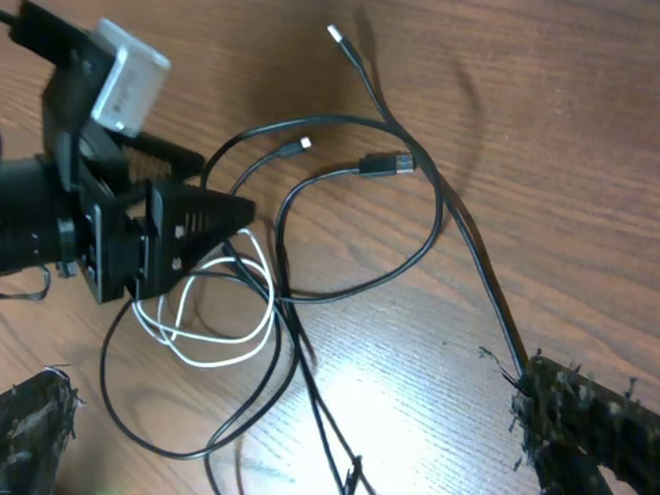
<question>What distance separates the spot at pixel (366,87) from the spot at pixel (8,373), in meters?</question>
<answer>Somewhere around 0.540 meters.</answer>
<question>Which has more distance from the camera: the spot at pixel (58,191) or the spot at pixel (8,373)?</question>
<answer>The spot at pixel (8,373) is deeper.</answer>
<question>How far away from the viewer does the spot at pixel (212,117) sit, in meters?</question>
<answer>Approximately 0.403 meters.</answer>
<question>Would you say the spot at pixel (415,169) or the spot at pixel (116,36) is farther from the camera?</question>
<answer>The spot at pixel (415,169) is further away.</answer>
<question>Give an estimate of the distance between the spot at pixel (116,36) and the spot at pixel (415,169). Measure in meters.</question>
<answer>Straight line: 0.216 meters.</answer>
